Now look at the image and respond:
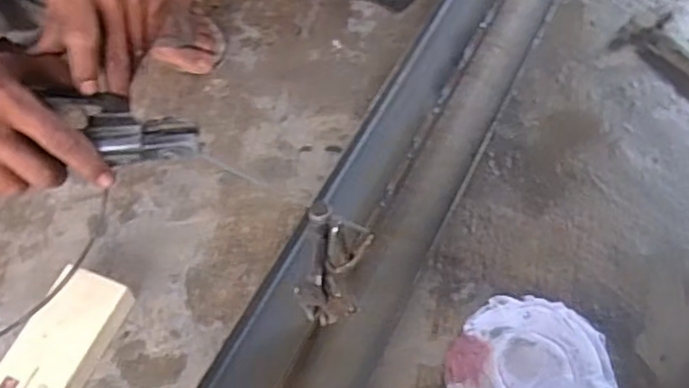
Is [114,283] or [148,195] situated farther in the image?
[148,195]

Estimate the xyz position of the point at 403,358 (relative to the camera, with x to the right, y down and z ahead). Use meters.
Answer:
(0.065, 0.182, 0.693)

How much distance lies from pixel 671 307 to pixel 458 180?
0.281 meters

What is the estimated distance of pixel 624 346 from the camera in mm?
706

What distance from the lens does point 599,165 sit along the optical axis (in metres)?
0.833

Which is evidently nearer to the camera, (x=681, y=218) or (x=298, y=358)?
(x=298, y=358)

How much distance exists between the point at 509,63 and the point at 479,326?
381 millimetres

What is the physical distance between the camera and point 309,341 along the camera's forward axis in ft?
2.207

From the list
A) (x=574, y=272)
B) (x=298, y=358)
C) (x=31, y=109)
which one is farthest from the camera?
(x=574, y=272)

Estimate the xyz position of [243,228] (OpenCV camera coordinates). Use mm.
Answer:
(-123, 44, 785)

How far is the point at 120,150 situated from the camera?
471mm

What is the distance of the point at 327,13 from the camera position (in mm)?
969

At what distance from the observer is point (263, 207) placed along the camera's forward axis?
0.802 meters

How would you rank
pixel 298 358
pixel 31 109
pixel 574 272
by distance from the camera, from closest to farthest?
1. pixel 31 109
2. pixel 298 358
3. pixel 574 272

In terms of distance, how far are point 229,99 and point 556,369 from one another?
1.763ft

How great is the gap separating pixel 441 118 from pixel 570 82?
0.651 feet

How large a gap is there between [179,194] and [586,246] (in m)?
0.502

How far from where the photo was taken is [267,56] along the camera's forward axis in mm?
929

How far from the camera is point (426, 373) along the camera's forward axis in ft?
2.258

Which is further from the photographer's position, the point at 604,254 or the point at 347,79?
the point at 347,79

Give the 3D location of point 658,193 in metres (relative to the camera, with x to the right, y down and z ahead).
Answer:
(0.388, 0.002, 0.808)

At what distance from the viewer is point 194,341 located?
70.8 cm

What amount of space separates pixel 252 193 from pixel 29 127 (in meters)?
0.392
